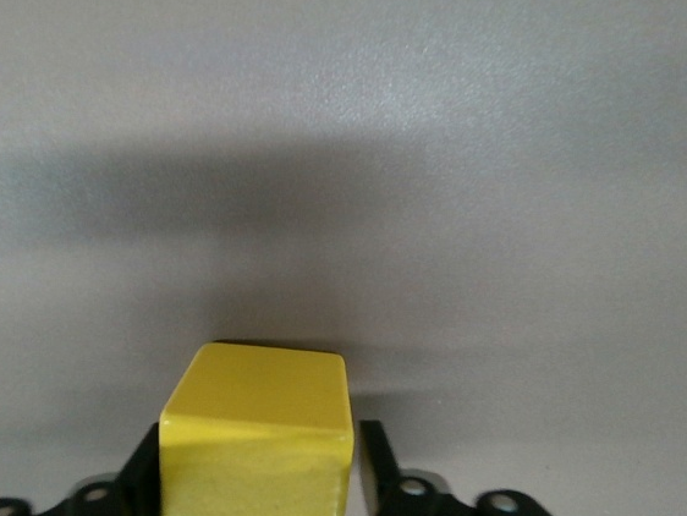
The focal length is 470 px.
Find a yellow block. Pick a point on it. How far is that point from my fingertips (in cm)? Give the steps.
Where the fingertips would meet: at (267, 442), depth: about 16.4 cm
Yellow block: at (256, 426), depth: about 11.8 cm
Ahead = object depth - fingertip depth = 11.8 - 16.4 = -4.6 cm
Right of the fingertips: about 0.0 cm
Down from the fingertips: about -2.1 cm
Total distance = sqrt(ahead^2 + right^2 + down^2) = sqrt((-4.6)^2 + 0.0^2 + (-2.1)^2) = 5.1 cm
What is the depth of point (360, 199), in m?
0.149
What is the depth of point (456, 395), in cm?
16.4
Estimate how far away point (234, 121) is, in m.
0.144
